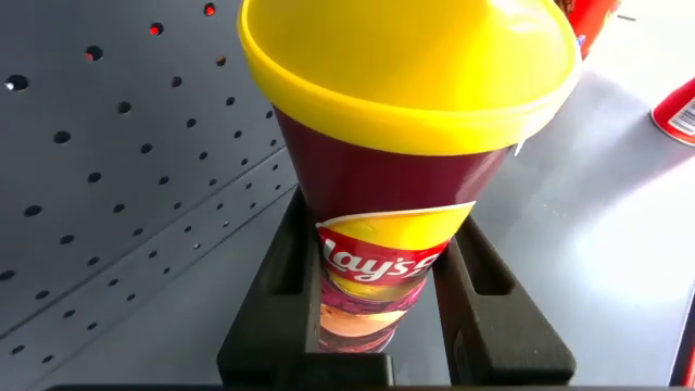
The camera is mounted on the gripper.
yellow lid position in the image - 407,65
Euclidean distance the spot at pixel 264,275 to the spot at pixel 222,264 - 203 millimetres
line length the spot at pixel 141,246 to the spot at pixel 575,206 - 333 millimetres
